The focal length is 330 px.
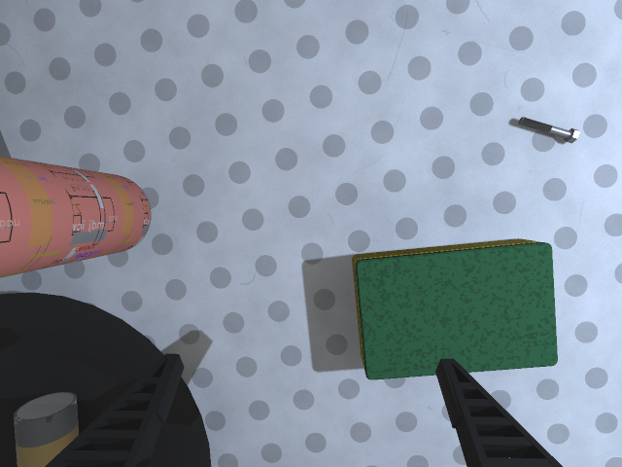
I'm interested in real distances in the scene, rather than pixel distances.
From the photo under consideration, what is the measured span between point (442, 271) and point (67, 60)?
0.922 ft

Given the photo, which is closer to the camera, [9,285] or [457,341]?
[457,341]

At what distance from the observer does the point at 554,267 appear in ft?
0.732

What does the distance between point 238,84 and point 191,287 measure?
0.142 m

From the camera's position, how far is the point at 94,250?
0.183 m

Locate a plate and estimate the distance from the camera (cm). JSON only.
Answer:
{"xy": [86, 369], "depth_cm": 23.7}

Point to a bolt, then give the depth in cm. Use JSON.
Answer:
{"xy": [551, 129], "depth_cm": 21.1}

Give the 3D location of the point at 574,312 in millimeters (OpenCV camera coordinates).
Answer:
(178, 53, 225)

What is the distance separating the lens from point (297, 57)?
0.219 m

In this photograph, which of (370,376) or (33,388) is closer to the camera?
(370,376)

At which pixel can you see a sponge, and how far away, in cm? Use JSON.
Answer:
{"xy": [456, 307], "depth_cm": 19.8}

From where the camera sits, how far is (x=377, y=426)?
0.775 ft

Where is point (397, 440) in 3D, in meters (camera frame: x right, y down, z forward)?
(0.062, 0.147, 0.237)

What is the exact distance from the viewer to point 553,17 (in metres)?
0.212

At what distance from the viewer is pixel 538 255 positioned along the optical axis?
0.635ft

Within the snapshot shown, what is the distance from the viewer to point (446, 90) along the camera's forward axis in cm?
21.7

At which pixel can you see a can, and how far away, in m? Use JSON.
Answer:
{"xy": [65, 215], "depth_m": 0.152}

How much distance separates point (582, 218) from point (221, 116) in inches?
9.83

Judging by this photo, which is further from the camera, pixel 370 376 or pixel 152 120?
pixel 152 120

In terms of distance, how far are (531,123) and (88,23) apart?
0.297 metres

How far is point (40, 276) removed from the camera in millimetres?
238

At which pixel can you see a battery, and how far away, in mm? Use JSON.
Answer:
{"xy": [45, 428], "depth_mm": 210}
